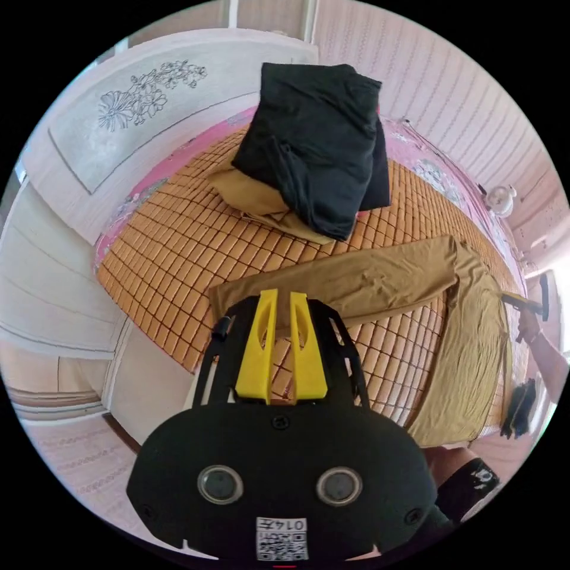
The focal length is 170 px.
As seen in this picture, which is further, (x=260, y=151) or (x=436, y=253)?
(x=436, y=253)

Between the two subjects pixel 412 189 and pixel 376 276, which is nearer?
pixel 376 276

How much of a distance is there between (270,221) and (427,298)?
38.4cm

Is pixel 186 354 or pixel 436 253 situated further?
pixel 436 253

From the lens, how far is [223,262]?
0.972 feet

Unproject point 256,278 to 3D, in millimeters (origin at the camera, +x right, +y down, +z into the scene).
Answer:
(-56, -23, 291)

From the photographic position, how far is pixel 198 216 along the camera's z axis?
1.044ft

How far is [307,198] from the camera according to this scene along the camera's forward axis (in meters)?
0.222

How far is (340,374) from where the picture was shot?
67 millimetres

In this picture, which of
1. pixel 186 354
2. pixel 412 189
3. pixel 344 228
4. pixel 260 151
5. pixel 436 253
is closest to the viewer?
pixel 260 151

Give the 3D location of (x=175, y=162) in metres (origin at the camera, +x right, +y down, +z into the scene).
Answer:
(-0.371, -0.426, 0.374)

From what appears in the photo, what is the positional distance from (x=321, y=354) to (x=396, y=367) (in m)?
0.294

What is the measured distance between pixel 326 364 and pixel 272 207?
0.275 metres

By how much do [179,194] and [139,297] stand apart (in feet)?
0.888

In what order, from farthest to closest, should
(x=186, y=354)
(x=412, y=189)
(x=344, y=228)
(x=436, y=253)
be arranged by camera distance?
(x=412, y=189), (x=436, y=253), (x=344, y=228), (x=186, y=354)

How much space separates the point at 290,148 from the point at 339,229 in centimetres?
16.2

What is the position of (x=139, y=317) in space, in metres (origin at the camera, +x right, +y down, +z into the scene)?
(-0.292, 0.051, 0.250)

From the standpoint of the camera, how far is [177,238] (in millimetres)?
300

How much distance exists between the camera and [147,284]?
0.881ft

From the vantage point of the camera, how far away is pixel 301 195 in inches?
8.42

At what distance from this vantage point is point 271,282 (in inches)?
11.47

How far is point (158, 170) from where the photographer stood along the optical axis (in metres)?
0.363

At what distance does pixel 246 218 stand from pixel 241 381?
1.078 ft
